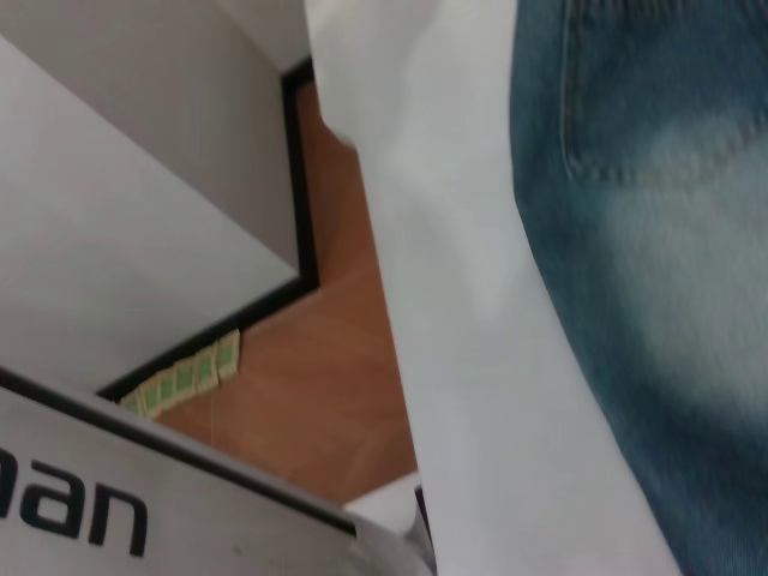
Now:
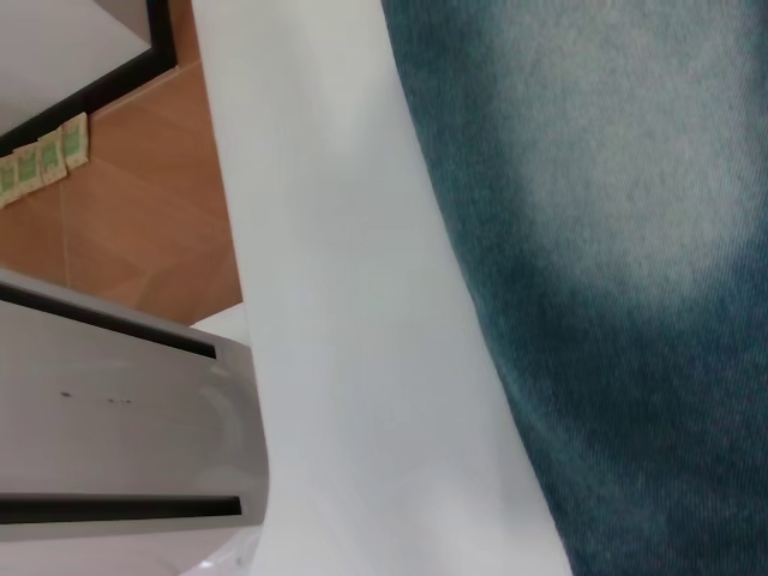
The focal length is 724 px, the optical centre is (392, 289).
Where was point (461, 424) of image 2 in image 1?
[605, 524]
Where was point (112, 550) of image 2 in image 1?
out of view
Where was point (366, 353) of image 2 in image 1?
[520, 469]
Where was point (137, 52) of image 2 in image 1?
[285, 277]
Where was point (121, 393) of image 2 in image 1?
[280, 557]
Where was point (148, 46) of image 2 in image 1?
[295, 272]
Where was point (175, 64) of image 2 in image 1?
[317, 286]
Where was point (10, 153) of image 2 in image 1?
[170, 365]
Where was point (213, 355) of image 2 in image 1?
[354, 533]
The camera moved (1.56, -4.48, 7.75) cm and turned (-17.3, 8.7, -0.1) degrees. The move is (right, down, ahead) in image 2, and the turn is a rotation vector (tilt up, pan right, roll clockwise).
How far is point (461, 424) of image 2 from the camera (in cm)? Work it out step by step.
Match in image 1: (605, 524)
Lens distortion: small
Corrected for the turn = (605, 524) rotated by (17.3, -8.7, 0.1) degrees = (482, 294)
Shift in y = 294 - 424 = -130 px
Pixels from centre = 294 - 289 = 5 px
Depth = (focal length * move down - pixels from centre * move ahead) / shift = (724 * (-4.48) - 5 * 7.75) / (-130) = (-3243.52 - 38.75) / (-130) = -3282.27 / (-130) = 25.2 cm
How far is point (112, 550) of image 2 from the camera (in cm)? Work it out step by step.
Match in image 1: out of view, so can't triangulate
Estimated depth ~ 52.8 cm
